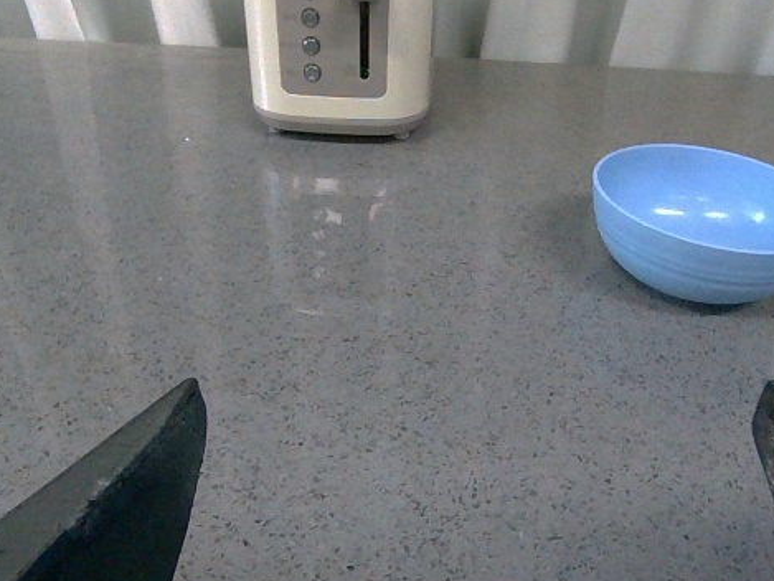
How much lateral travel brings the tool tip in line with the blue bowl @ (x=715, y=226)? right 18.8 cm
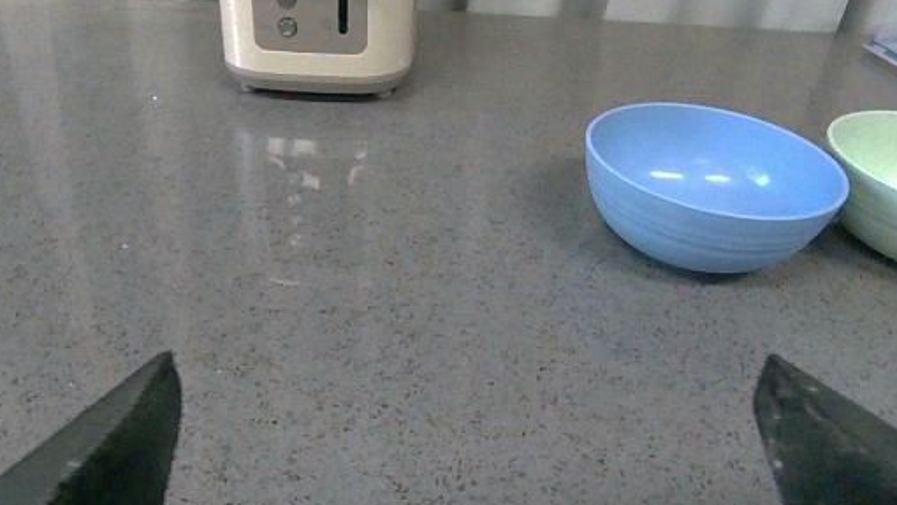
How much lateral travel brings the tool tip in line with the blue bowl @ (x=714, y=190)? right 18.7 cm
